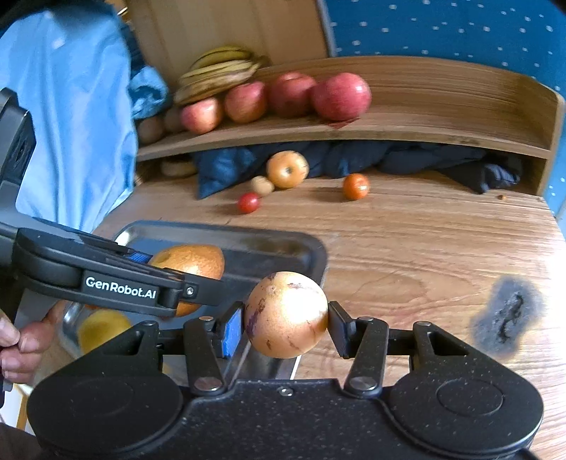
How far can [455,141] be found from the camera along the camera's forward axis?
228 mm

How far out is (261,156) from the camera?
0.337 meters

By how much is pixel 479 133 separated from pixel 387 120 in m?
0.112

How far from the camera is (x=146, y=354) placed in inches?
2.51

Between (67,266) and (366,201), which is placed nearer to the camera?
(67,266)

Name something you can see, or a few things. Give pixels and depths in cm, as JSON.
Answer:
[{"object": "round tan fruit", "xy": [286, 312], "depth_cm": 11.8}, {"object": "yellow fruit", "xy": [102, 327], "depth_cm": 17.3}]

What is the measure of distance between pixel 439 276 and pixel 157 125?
1.576 ft

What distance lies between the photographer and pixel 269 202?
317 mm

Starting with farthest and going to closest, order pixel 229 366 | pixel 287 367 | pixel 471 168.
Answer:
pixel 471 168
pixel 229 366
pixel 287 367

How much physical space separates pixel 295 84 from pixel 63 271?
31.3cm

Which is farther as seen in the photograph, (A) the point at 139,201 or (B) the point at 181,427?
(A) the point at 139,201

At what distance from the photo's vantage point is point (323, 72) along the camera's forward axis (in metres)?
0.312

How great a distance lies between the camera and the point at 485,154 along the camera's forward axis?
23.3 cm

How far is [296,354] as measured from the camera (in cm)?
12.2

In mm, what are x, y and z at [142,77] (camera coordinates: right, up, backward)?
(-253, 289, -346)

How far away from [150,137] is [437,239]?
469 millimetres

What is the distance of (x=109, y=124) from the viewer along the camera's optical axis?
14.01 inches

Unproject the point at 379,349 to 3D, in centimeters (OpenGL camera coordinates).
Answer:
(2.9, -3.3, -7.2)
